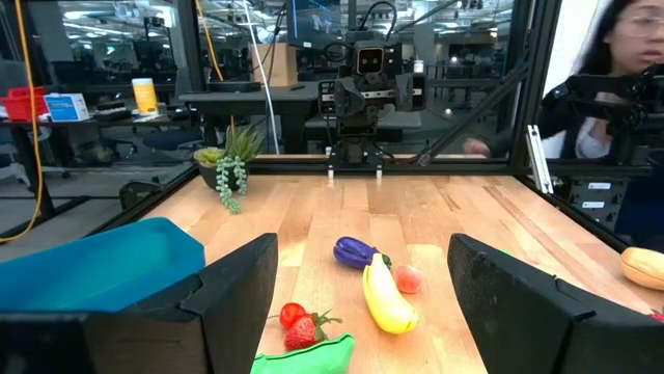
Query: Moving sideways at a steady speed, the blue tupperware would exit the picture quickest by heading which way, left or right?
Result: left
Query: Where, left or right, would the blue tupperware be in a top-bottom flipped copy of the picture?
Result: left
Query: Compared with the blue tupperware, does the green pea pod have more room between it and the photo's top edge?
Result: yes
